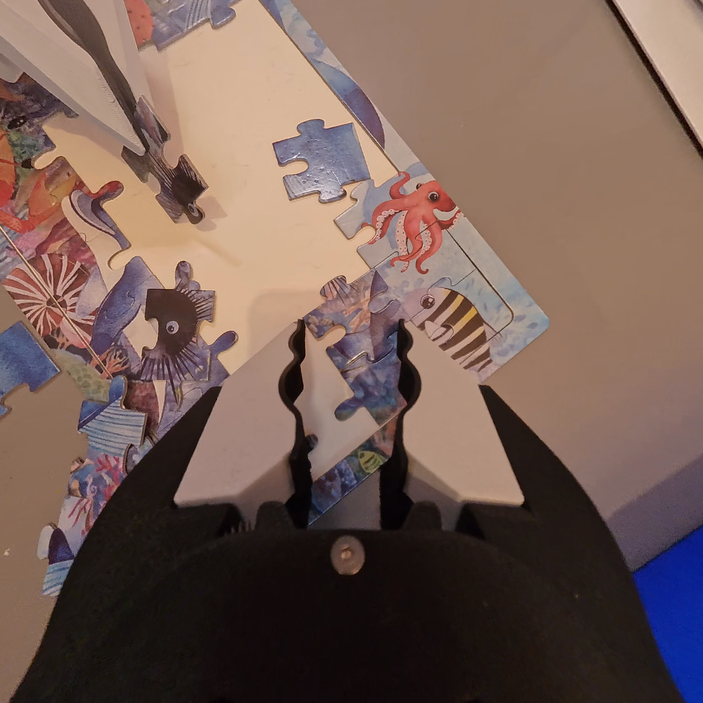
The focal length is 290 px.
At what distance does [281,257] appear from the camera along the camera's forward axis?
0.16 meters

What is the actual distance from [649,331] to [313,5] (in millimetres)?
267

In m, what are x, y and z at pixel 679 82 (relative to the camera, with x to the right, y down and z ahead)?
(0.192, -0.157, 0.172)

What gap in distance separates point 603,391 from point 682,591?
0.09m

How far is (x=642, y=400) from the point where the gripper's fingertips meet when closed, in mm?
164

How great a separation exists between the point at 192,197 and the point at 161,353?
80mm

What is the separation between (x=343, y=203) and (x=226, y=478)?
0.15 m

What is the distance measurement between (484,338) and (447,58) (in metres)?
0.17

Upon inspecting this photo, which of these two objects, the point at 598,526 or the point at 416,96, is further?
the point at 416,96

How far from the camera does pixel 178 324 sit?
154 mm

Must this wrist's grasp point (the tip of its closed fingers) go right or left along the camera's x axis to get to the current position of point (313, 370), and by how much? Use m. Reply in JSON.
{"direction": "left", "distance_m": 0.020}

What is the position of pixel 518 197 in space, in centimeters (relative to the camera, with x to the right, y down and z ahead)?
(9.5, -8.8, 16.8)

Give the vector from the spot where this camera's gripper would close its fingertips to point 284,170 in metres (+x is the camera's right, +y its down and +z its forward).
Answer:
(-0.038, -0.085, 0.011)

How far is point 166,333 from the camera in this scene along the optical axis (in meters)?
0.15

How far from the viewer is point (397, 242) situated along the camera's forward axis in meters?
0.16

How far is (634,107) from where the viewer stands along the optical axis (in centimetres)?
17.4

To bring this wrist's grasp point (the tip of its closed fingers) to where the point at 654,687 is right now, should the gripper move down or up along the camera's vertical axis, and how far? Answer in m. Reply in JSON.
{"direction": "down", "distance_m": 0.060}

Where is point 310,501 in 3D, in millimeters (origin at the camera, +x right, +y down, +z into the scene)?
(-21, 76, 150)

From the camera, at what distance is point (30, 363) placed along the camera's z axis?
15.0cm

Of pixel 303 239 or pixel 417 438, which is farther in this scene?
pixel 303 239

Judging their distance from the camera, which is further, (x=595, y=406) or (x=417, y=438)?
(x=595, y=406)

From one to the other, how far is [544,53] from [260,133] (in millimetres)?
174

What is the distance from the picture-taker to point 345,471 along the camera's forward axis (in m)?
0.15

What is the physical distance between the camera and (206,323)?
0.15 metres

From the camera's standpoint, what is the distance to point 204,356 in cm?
15.4
